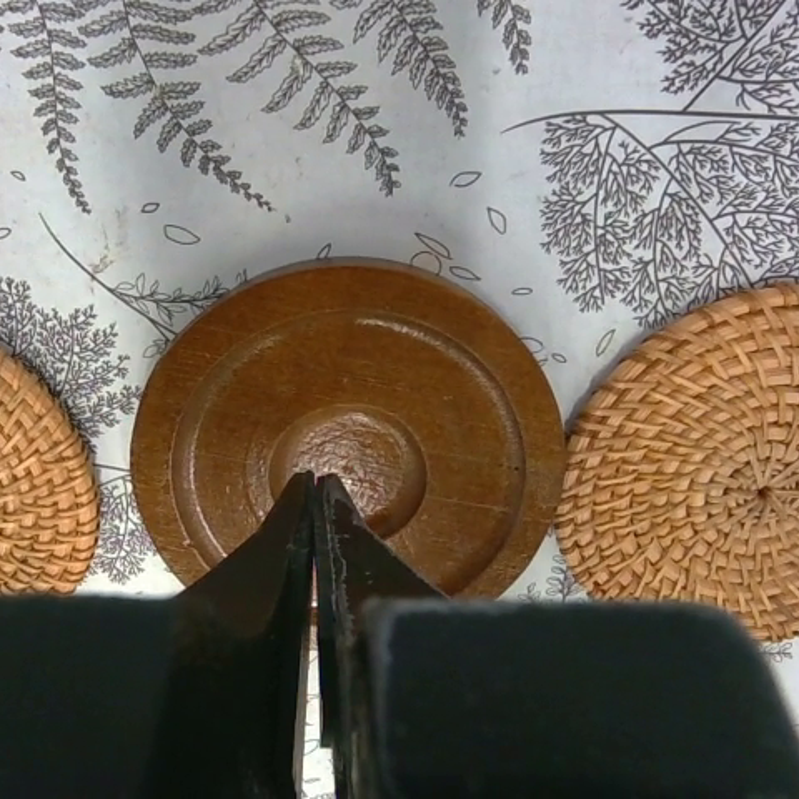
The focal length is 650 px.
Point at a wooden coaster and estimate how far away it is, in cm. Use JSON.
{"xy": [370, 373], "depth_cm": 15.6}
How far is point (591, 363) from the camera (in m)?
0.16
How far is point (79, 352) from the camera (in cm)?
16.5
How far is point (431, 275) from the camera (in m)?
0.15
